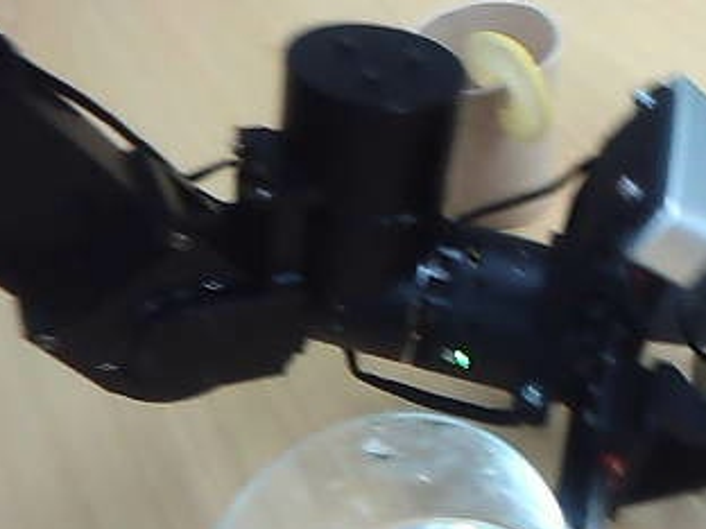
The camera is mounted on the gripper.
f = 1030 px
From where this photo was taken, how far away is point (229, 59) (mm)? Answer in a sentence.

Point (229, 59) appears at a camera distance of 673 mm.

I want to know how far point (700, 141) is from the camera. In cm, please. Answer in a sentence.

The depth of point (700, 141) is 29.1 cm.

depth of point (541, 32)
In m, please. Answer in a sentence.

The camera sees point (541, 32) at a depth of 0.469 m.

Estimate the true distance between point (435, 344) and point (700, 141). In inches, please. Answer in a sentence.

From point (435, 344) to point (700, 141) it is 4.8 in.

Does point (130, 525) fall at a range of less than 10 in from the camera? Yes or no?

No.

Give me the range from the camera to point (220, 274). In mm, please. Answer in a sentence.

Seen from the camera, point (220, 274) lies at a depth of 334 mm.

